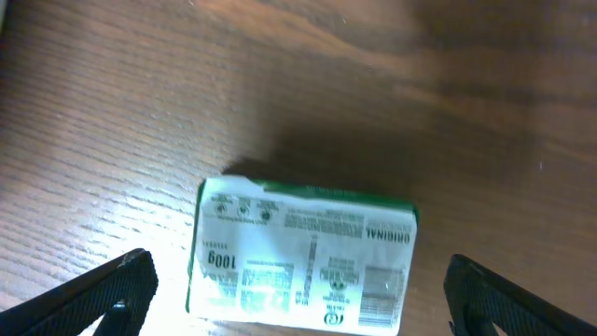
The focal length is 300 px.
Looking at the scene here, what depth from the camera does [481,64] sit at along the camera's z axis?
143mm

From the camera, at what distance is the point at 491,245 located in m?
0.148

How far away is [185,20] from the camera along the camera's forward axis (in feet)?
0.456

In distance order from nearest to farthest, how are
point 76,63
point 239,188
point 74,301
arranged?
point 74,301 → point 239,188 → point 76,63

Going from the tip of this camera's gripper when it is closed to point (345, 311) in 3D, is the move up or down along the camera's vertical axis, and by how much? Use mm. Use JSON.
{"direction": "down", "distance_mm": 22}

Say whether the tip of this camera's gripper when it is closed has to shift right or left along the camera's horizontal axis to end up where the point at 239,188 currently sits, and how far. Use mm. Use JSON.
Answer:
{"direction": "left", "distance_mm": 22}

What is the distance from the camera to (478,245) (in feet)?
0.485

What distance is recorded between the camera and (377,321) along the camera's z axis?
0.119m

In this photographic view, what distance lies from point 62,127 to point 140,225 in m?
0.059

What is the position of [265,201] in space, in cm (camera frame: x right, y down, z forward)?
(-1.2, 1.3, 11.7)

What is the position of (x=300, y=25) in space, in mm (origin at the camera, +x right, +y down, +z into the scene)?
(2, -66, 140)

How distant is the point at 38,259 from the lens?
143 millimetres

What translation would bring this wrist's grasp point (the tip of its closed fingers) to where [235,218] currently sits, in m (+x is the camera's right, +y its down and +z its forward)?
(-0.023, -0.015, 0.020)

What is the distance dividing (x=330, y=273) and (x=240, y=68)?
0.324 ft

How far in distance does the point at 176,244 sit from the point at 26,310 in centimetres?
8.6

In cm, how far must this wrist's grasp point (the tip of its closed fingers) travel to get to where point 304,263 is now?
2.3

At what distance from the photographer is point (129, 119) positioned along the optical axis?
0.141 m

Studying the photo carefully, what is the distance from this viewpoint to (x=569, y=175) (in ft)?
0.481

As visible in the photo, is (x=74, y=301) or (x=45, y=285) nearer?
(x=74, y=301)

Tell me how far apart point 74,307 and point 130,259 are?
2.1 cm

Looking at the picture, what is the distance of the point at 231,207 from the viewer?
4.53 inches

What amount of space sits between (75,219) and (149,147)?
0.165 feet

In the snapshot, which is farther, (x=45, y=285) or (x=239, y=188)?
(x=45, y=285)

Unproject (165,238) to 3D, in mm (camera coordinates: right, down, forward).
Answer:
(-62, 34, 144)

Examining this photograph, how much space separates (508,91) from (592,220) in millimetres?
77

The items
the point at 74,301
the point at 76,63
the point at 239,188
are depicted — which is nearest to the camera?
the point at 74,301

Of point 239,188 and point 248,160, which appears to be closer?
point 239,188
